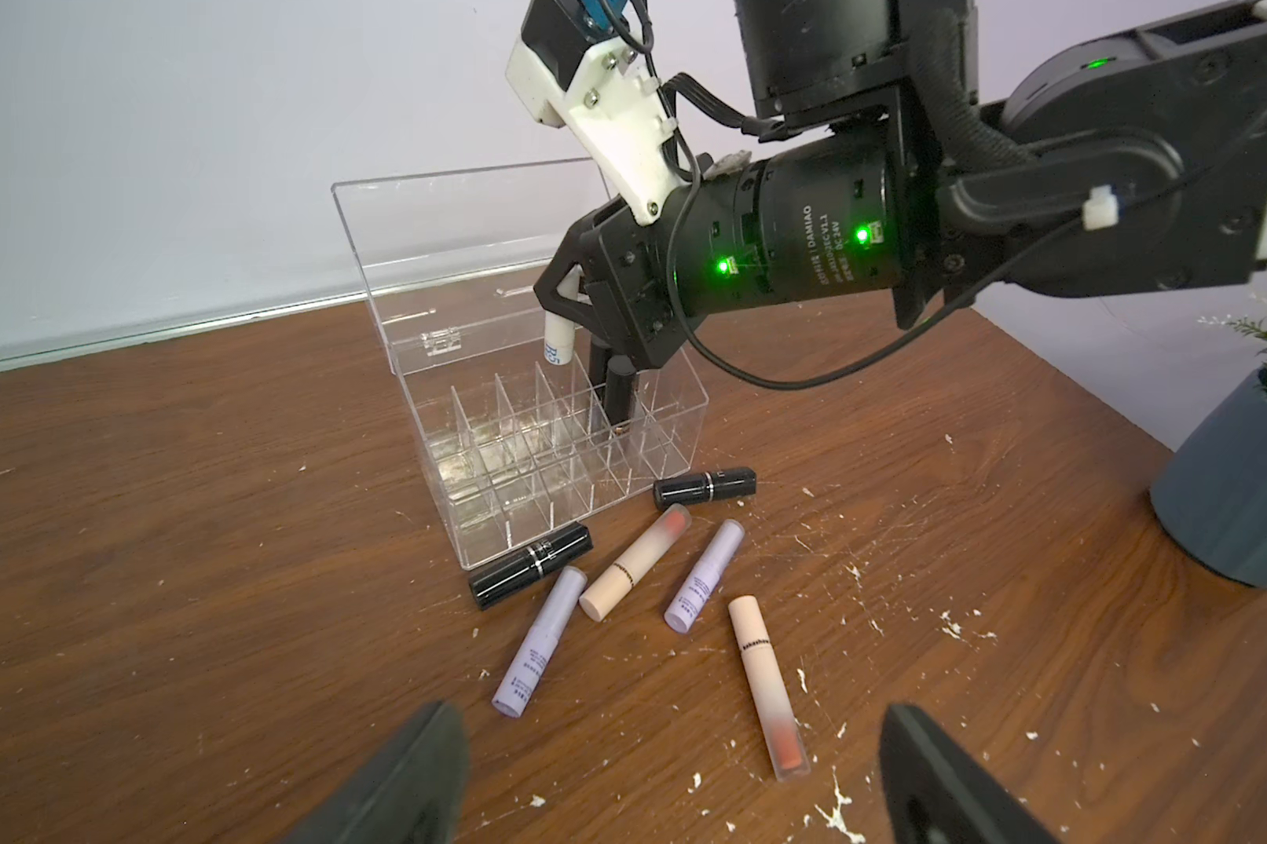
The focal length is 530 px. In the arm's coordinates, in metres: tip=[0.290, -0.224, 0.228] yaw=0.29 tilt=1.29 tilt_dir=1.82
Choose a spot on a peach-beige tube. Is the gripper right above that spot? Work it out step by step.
Peach-beige tube: at (767, 689)
Spot straight below the gripper: below the picture
Offset right in the picture ≈ 0.088 m
Offset up in the picture ≈ 0.083 m
Picture right, in the arm's axes = (cos(yaw), sin(yaw)) = (cos(0.29), sin(0.29)) = (0.958, 0.286)
Picture up, in the arm's axes = (-sin(yaw), cos(yaw)) = (-0.286, 0.958)
Move = offset right · picture right + offset up · picture up = 0.088 · (0.958, 0.286) + 0.083 · (-0.286, 0.958) = (0.061, 0.105) m
Goal = tip + move = (0.290, -0.224) + (0.061, 0.105) = (0.351, -0.119) m
Length of the move = √(0.061² + 0.105²) = 0.121 m
Lined up (within 0.02 m)? 0.121 ≥ 0.02, so no
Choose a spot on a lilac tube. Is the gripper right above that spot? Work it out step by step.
Lilac tube: at (540, 641)
Spot straight below the gripper: below the picture
Offset right in the picture ≈ -0.040 m
Offset up in the picture ≈ 0.099 m
Picture right, in the arm's axes = (cos(yaw), sin(yaw)) = (cos(0.29), sin(0.29)) = (0.958, 0.286)
Picture up, in the arm's axes = (-sin(yaw), cos(yaw)) = (-0.286, 0.958)
Move = offset right · picture right + offset up · picture up = -0.040 · (0.958, 0.286) + 0.099 · (-0.286, 0.958) = (-0.067, 0.083) m
Goal = tip + move = (0.290, -0.224) + (-0.067, 0.083) = (0.223, -0.141) m
Length of the move = √((-0.067)² + 0.083²) = 0.107 m
Lined up (within 0.02 m)? 0.107 ≥ 0.02, so no
